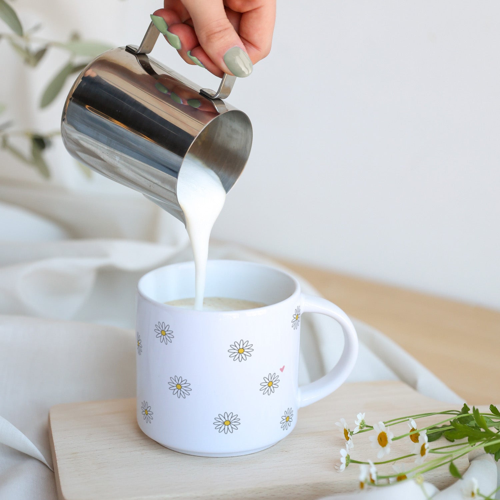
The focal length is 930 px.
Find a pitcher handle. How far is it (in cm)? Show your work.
Pixel: (206, 92)
Opposite edges: (143, 39), (229, 93)
Size in the image = √((229 − 143)² + (93 − 39)²) = 102 px
Real size ≈ 5.6 cm
Depth = focal length × real size / size in the image = 930 × 5.6 / 102 = 51.1 cm
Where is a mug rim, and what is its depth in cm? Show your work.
Pixel: (220, 312)
Opposite edges: (136, 288), (299, 287)
Size in the image = √((299 − 136)² + (288 − 287)²) = 163 px
Real size ≈ 8.9 cm
Depth = focal length × real size / size in the image = 930 × 8.9 / 163 = 50.8 cm
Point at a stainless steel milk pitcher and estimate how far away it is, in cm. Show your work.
Pixel: (152, 124)
Opposite edges: (68, 94), (247, 156)
Size in the image = √((247 − 68)² + (156 − 94)²) = 189 px
Real size ≈ 10.0 cm
Depth = focal length × real size / size in the image = 930 × 10.0 / 189 = 49.2 cm
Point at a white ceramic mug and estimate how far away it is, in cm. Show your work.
Pixel: (226, 359)
Opposite edges: (137, 395), (343, 311)
Size in the image = √((343 − 137)² + (395 − 311)²) = 222 px
Real size ≈ 11.6 cm
Depth = focal length × real size / size in the image = 930 × 11.6 / 222 = 48.6 cm
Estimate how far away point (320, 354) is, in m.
0.633
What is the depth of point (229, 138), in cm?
52.1
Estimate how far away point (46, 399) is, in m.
0.572
